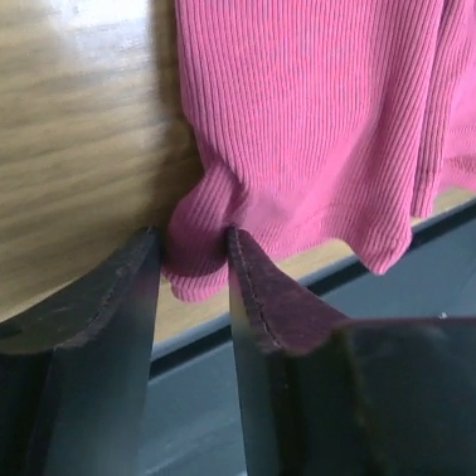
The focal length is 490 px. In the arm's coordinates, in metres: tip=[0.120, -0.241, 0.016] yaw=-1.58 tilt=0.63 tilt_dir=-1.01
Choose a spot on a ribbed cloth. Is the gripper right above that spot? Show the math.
Ribbed cloth: at (380, 25)
Spot straight below the gripper: (193, 237)
Gap right in the image ≈ 0.062 m
Gap up in the image ≈ 0.056 m
Image right, in the arm's axes = (cos(yaw), sin(yaw)) = (cos(-1.58), sin(-1.58)) = (-0.009, -1.000)
Image up, in the arm's axes = (-sin(yaw), cos(yaw)) = (1.000, -0.009)
Move = gap right · image right + gap up · image up = 0.062 · (-0.009, -1.000) + 0.056 · (1.000, -0.009) = (0.055, -0.063) m
Goal = tip + move = (0.120, -0.241) + (0.055, -0.063) = (0.175, -0.304) m
Length of the move = √(0.055² + (-0.063)²) = 0.084 m
Lined up (within 0.02 m)? 0.084 ≥ 0.02, so no
